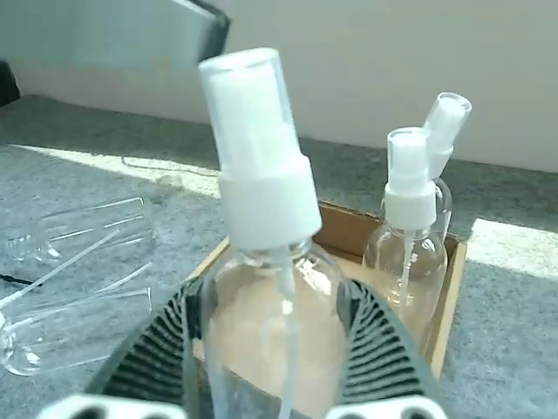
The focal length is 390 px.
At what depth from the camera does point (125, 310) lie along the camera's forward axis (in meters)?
0.28

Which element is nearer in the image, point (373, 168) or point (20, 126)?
point (373, 168)

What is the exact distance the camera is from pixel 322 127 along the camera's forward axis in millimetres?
483

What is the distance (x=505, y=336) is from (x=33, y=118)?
657 millimetres

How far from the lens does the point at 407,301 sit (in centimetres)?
20.4

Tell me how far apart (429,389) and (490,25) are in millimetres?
380

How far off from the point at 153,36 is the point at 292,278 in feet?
0.26

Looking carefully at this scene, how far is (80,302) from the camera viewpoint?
0.960 feet

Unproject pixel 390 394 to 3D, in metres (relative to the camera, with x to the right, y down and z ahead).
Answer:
(0.020, 0.037, 0.079)

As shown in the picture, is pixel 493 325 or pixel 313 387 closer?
pixel 313 387

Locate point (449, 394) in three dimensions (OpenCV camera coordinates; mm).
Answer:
(92, 105, 226)

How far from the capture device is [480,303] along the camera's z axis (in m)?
0.28

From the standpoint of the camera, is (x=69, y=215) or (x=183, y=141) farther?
(x=183, y=141)

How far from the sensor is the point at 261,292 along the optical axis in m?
0.10

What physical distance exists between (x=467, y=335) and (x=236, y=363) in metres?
0.20

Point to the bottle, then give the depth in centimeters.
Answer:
(270, 333), 10.1 centimeters

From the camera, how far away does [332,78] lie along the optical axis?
44.4 cm

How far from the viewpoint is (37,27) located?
0.10m
